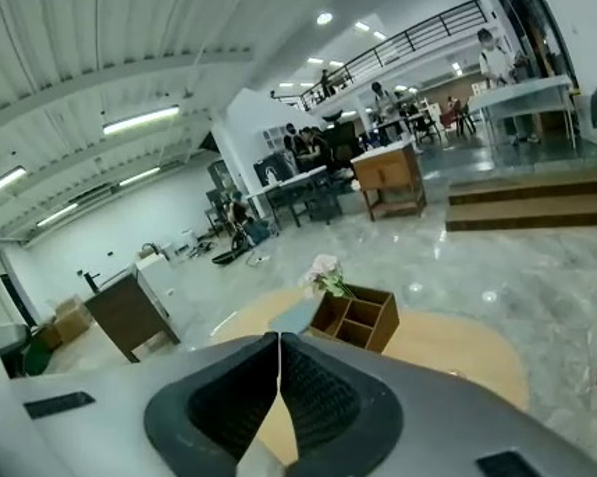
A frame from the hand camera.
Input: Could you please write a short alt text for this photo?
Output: A wrist-camera view of a black-jawed gripper in a spacious indoor room with furniture and several people in the background.
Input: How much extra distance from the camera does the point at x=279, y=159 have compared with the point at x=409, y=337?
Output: about 3.6 m
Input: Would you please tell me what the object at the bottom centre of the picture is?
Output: It is a gripper with two dark, textured jaws.
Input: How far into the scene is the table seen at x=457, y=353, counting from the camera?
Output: about 0.4 m
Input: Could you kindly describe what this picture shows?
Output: The picture shows a gripper in front of a light wooden table holding a compartmented wooden box and pale flowers, in a large bright room with a shiny floor, wooden steps, other furniture and people in the background.
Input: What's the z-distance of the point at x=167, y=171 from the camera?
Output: about 4.7 m
